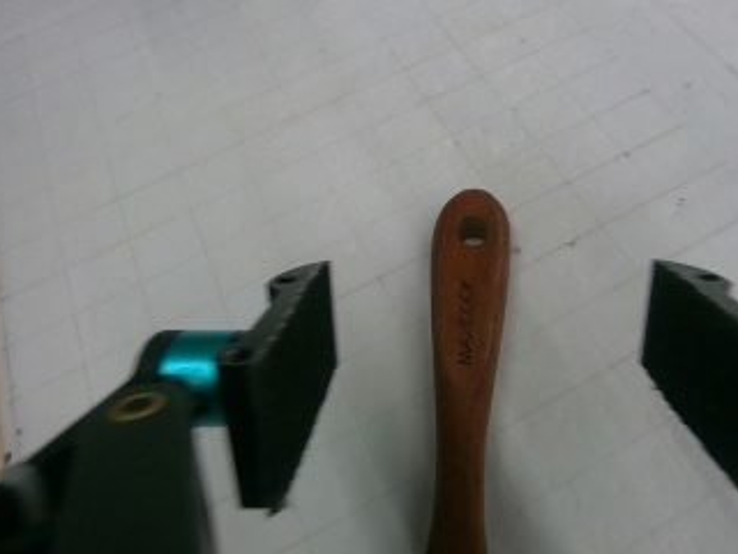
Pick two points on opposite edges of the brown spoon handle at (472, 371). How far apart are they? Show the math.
Actual span ~ 1.6 cm
Edge pixels: (435, 371), (495, 372)
Span in the image = sqrt((495 - 435)**2 + (372 - 371)**2) = 60 px
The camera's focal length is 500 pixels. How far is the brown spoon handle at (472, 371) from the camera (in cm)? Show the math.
Depth = focal length * actual span / span in the image = 500 * 1.6 / 60 = 13.3 cm
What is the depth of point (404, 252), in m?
0.163
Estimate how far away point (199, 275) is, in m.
0.167
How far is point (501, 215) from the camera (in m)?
0.153
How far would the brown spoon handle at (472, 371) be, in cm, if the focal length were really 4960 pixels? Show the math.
Depth = focal length * actual span / span in the image = 4960 * 1.6 / 60 = 132.3 cm
